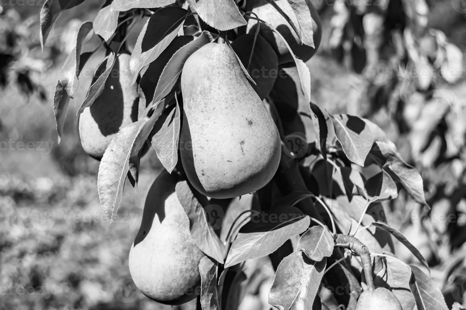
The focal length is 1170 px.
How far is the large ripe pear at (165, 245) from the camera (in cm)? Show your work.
Endpoints: (173, 173), (163, 303)
True span ≈ 9.8 cm
Span in the image = √((173 − 163)² + (303 − 173)²) = 130 px
Distance = focal length × true span / span in the image = 1170 × 9.8 / 130 = 88.2 cm
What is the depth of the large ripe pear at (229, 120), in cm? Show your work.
Endpoints: (187, 59), (254, 192)
True span ≈ 10.3 cm
Span in the image = √((254 − 187)² + (192 − 59)²) = 149 px
Distance = focal length × true span / span in the image = 1170 × 10.3 / 149 = 80.9 cm
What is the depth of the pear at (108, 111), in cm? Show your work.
Endpoints: (125, 53), (94, 157)
True span ≈ 8.2 cm
Span in the image = √((125 − 94)² + (157 − 53)²) = 109 px
Distance = focal length × true span / span in the image = 1170 × 8.2 / 109 = 88.0 cm
